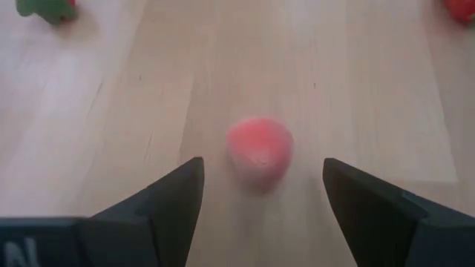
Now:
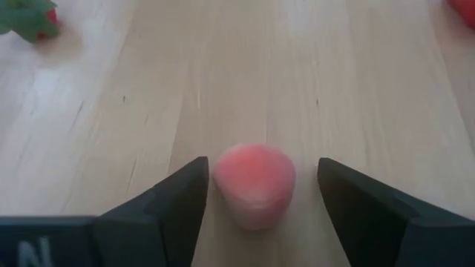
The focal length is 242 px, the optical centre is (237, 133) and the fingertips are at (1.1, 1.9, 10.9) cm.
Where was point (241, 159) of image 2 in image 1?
[248, 131]
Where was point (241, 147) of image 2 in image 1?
[248, 120]
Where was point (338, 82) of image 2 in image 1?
[333, 69]
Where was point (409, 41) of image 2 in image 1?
[400, 36]
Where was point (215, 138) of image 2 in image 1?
[222, 116]
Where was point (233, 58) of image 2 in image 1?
[239, 45]
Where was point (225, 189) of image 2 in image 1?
[234, 153]
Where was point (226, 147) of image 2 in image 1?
[234, 121]
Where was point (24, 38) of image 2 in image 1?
[47, 20]
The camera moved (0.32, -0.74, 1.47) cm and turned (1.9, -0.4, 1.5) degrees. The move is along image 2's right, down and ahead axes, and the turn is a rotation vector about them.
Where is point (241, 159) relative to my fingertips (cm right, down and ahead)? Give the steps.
Same point in image 1: (248, 131)
Lens distortion: small
With the camera's turn undone = (248, 131) rotated by (-1.9, 0.4, -1.5) degrees = (250, 139)
Parallax in y = 139 - 159 = -20 px
Pixels from centre = 139 - 133 = 6 px
Depth = (focal length × move down - pixels from centre × move ahead) / parallax = (242 × (-0.74) - 6 × 1.47) / (-20) = (-179.08 - 8.82) / (-20) = -187.9 / (-20) = 9.4 cm
Right of the camera = (x - centre x) × depth / focal length = (241 - 237) × 9.4 / 242 = 0.2 cm
Down from the camera = (y - centre y) × depth / focal length = (159 - 133) × 9.4 / 242 = 1.0 cm
Offset = (right, down, depth) - fingertips = (0.2, 1.0, 9.4) - (1.1, 1.9, 10.9) = (-0.9, -0.9, -1.5) cm
Is that point where the fingertips would close? maybe
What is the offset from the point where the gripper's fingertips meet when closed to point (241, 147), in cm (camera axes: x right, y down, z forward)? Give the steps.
Same point in image 1: (248, 120)
Lens distortion: small
With the camera's turn undone = (248, 120) rotated by (-1.9, 0.4, -1.5) degrees = (249, 128)
Parallax in y = 128 - 147 = -19 px
Pixels from centre = 128 - 133 = -5 px
Depth = (focal length × move down - pixels from centre × move ahead) / parallax = (242 × (-0.74) - (-5) × 1.47) / (-19) = (-179.08 - (-7.35)) / (-19) = -171.73 / (-19) = 9.0 cm
Right of the camera = (x - centre x) × depth / focal length = (241 - 237) × 9.0 / 242 = 0.1 cm
Down from the camera = (y - centre y) × depth / focal length = (147 - 133) × 9.0 / 242 = 0.5 cm
Offset = (right, down, depth) - fingertips = (0.1, 0.5, 9.0) - (1.1, 1.9, 10.9) = (-1.0, -1.4, -1.9) cm
Is that point where the fingertips would close? no
